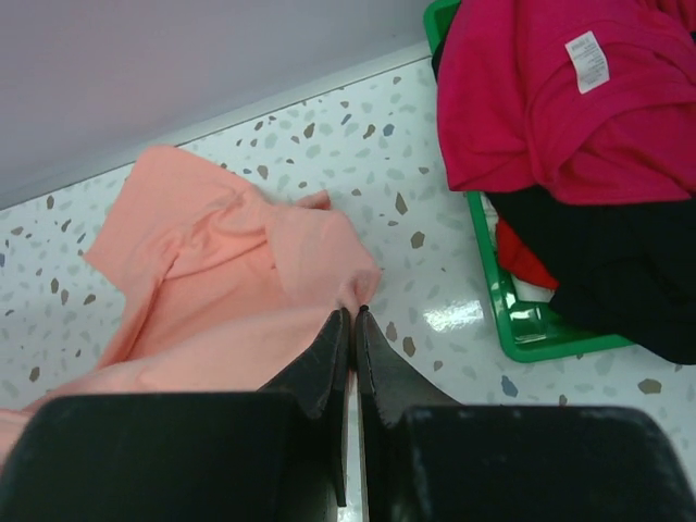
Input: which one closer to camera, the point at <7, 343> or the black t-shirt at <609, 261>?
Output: The black t-shirt at <609, 261>.
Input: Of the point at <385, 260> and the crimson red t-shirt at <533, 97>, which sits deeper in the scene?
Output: The point at <385, 260>.
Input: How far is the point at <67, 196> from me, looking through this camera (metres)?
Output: 0.573 m.
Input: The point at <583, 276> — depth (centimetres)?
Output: 35.4 cm.
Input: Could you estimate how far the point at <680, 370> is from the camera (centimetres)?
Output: 38.3 cm.
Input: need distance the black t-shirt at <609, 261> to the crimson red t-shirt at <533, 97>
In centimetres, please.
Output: 14.7 cm.
